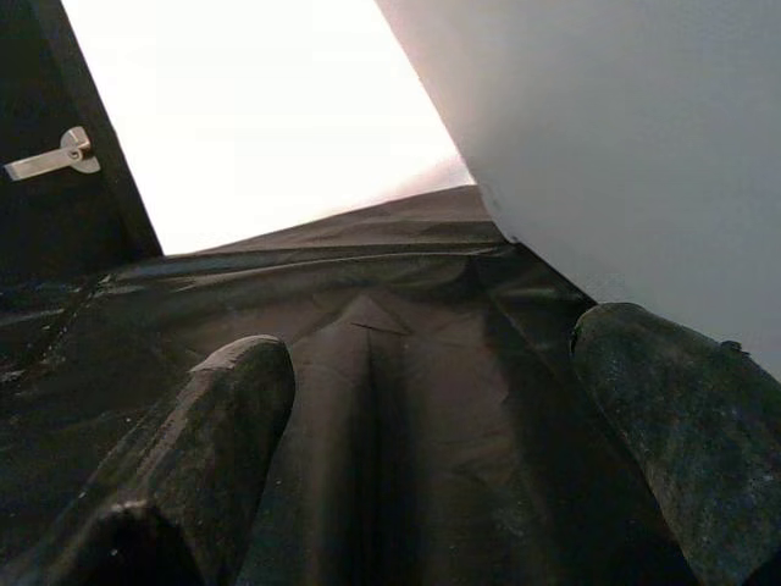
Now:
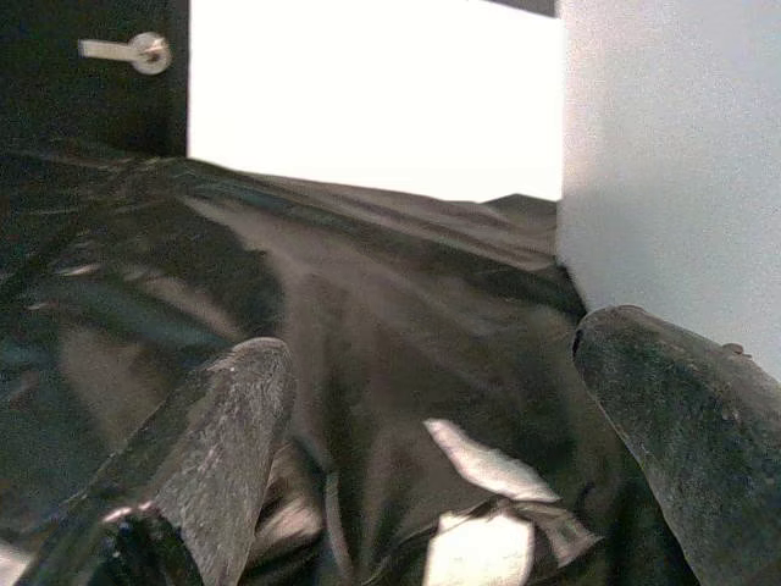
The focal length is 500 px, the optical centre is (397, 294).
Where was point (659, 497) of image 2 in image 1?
on the gripper
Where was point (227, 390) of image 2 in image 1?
on the gripper
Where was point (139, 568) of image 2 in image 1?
on the gripper
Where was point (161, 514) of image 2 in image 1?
on the gripper
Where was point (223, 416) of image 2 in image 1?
on the gripper
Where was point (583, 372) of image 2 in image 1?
on the gripper
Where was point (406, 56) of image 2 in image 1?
out of view
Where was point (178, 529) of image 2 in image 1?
on the gripper
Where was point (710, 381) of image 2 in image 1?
on the gripper
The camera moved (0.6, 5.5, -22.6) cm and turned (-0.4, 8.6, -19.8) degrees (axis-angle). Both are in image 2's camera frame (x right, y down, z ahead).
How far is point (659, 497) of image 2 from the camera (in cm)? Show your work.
Match in image 1: it moves with the camera, so can't triangulate
Depth by eye ≈ 8.0 cm
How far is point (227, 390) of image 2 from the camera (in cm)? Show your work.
Match in image 1: it moves with the camera, so can't triangulate
Depth by eye ≈ 7.5 cm
